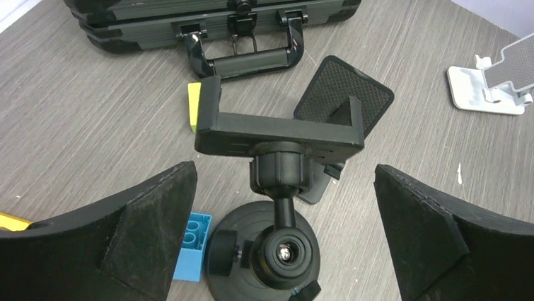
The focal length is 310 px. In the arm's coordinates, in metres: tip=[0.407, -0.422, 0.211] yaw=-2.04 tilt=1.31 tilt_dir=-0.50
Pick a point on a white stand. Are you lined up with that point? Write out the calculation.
White stand: pixel (513, 67)
Spot straight below the gripper: (283, 169)
Error right in the image ≈ 0.302 m
Error up in the image ≈ 0.185 m
Image right, in the arm's axes = (cos(yaw), sin(yaw)) = (cos(-2.04), sin(-2.04)) = (-0.452, -0.892)
Image up, in the arm's axes = (-sin(yaw), cos(yaw)) = (0.892, -0.452)
Move = error right · image right + error up · image up = 0.302 · (-0.452, -0.892) + 0.185 · (0.892, -0.452) = (0.029, -0.353) m
Goal = tip + move = (0.407, -0.422) + (0.029, -0.353) = (0.436, -0.775) m
Length of the move = √(0.029² + (-0.353)²) = 0.354 m
Lined up (within 0.02 m)? 0.354 ≥ 0.02, so no
